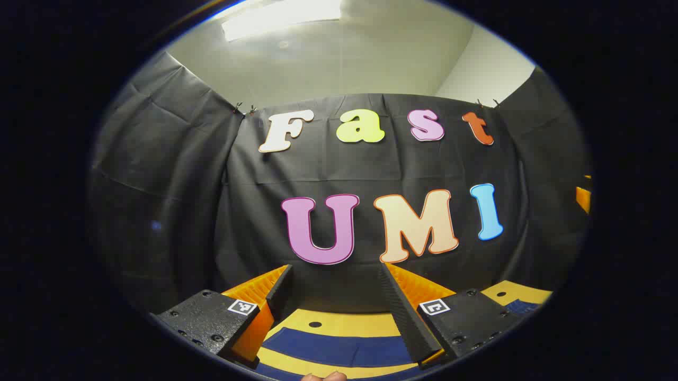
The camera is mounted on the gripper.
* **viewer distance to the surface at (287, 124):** 73.1 centimeters
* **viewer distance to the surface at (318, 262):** 62.7 centimeters
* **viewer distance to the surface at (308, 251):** 63.5 centimeters
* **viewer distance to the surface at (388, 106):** 73.7 centimeters
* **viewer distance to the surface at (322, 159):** 69.0 centimeters
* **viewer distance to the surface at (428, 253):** 57.5 centimeters
